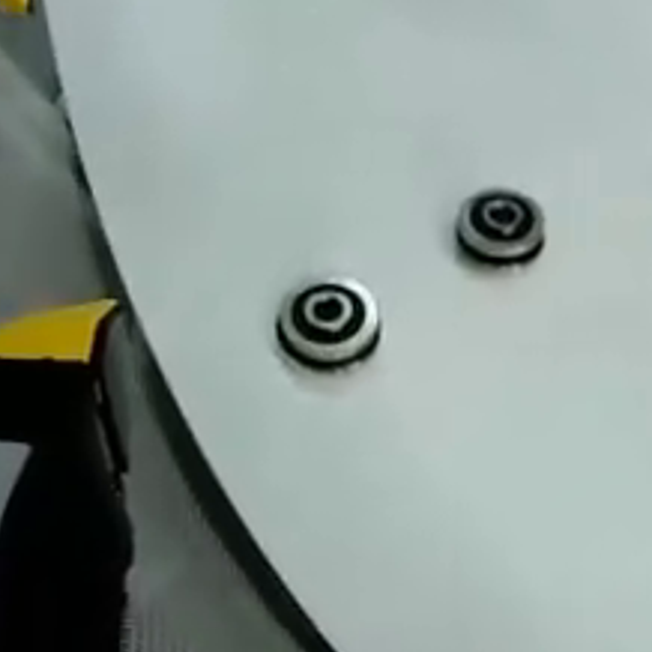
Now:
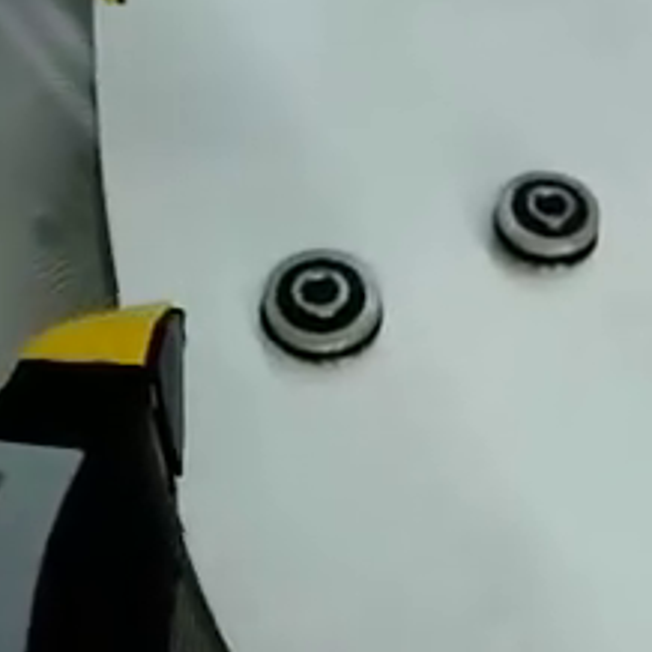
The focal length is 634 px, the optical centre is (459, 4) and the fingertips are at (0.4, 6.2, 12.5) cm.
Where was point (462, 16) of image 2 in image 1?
[395, 55]
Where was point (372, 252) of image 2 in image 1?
[356, 271]
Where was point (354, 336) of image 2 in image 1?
[359, 345]
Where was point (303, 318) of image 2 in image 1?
[316, 333]
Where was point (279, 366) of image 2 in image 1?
[298, 377]
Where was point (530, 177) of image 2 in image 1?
[483, 194]
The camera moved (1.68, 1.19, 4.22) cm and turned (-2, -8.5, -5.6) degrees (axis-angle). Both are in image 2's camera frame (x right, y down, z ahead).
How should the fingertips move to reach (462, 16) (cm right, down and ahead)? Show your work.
Match in image 1: (395, 55)
Lens distortion: small
Without the rotation = (395, 55) rotated by (2, 8.5, 5.6) degrees = (486, 31)
Shift in x = 486 − 462 = 24 px
Pixels from centre = 486 − 459 = 27 px
Depth = (focal length × move right − pixels from centre × move ahead) ÷ shift = (634 × 1.68 − 27 × 4.22) ÷ 24 = (1065.12 − 113.94) ÷ 24 = 951.18 ÷ 24 = 39.6 cm
Right of the camera = (x − centre x) × depth ÷ focal length = (462 − 459) × 39.6 ÷ 634 = 0.2 cm
Down from the camera = (y − centre y) × depth ÷ focal length = (16 − 4) × 39.6 ÷ 634 = 0.7 cm
From the fingertips = (right, down, depth) − fingertips = (0.2, 0.7, 39.6) − (0.4, 6.2, 12.5) = (-0.2, -5.5, 27.1) cm
Would the fingertips close on that exact spot? no
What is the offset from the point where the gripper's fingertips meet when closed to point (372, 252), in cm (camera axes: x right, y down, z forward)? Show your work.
Match in image 1: (356, 271)
Lens distortion: too large to triangulate
Depth by eye ≈ 23.7 cm
Right of the camera ≈ -3.4 cm
Down from the camera ≈ 9.9 cm
From the fingertips = (right, down, depth) − fingertips = (-3.4, 9.9, 23.7) − (0.4, 6.2, 12.5) = (-3.8, 3.7, 11.2) cm
Would the fingertips close on that exact spot? no
